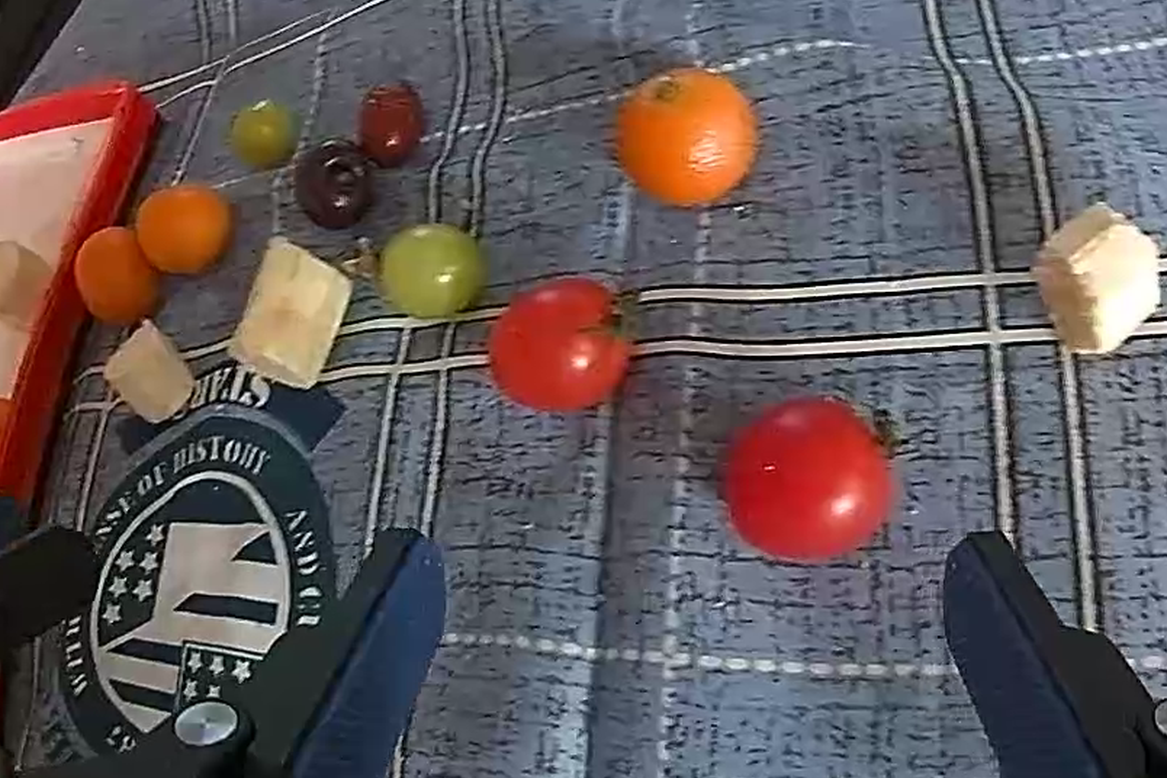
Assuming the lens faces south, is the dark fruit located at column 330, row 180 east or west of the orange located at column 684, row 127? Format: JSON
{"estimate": "east"}
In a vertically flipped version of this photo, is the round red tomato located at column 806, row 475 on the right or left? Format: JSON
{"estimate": "right"}
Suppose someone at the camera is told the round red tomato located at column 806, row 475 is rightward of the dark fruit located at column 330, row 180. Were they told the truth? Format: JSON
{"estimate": "yes"}
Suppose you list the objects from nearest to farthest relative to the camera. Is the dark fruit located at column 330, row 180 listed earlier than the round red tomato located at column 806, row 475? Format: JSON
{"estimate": "no"}
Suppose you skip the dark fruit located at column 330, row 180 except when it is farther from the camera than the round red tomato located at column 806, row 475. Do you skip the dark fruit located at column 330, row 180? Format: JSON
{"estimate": "no"}
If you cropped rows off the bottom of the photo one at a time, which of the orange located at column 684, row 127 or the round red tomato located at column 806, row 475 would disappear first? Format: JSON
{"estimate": "the round red tomato"}
